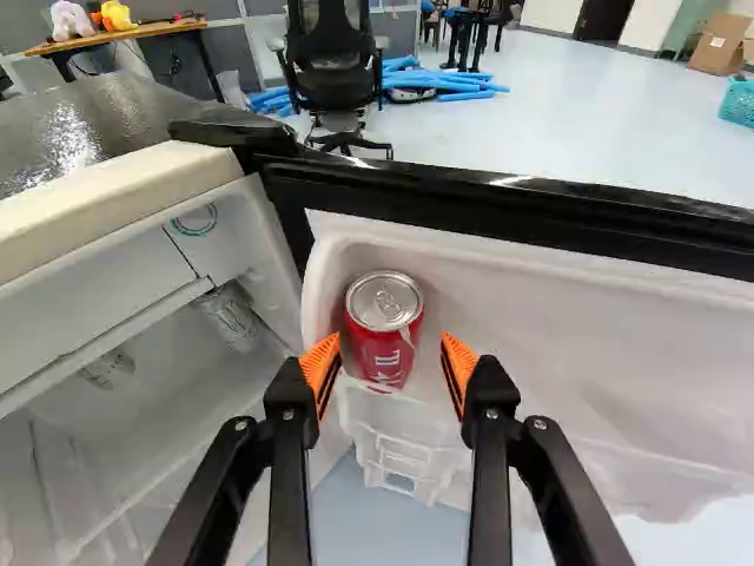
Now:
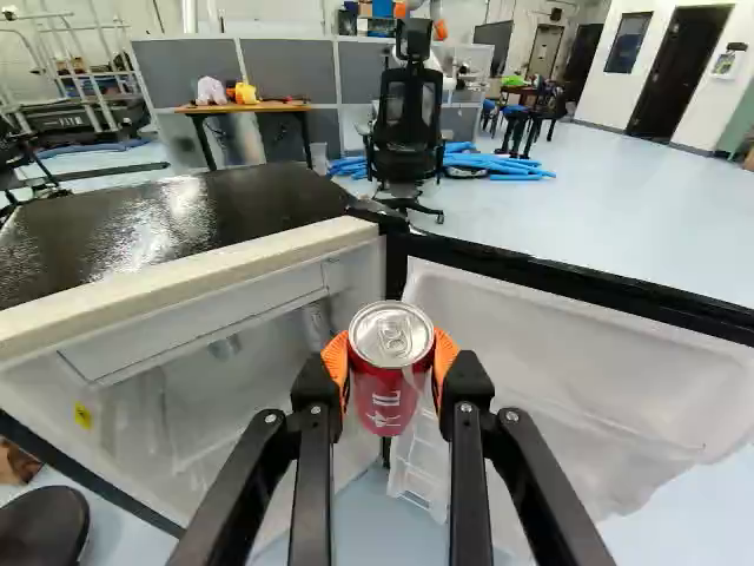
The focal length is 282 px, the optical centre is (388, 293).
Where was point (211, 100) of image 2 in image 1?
[73, 32]
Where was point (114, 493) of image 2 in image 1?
out of view
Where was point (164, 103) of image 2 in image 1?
[15, 48]
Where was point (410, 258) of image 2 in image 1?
[309, 213]
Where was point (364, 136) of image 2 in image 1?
[278, 52]
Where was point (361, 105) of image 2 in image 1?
[272, 17]
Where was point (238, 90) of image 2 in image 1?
[106, 13]
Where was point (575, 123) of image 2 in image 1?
[522, 29]
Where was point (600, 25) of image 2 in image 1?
out of view
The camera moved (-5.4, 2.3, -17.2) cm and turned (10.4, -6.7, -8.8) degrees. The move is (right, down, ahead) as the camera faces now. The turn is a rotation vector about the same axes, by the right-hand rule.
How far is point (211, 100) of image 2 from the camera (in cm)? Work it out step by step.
Match in image 1: (73, 32)
Lens distortion: too large to triangulate
Depth ≈ 229.0 cm
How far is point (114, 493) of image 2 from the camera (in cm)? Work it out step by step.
Match in image 1: out of view, so can't triangulate
Depth ≈ 35.2 cm
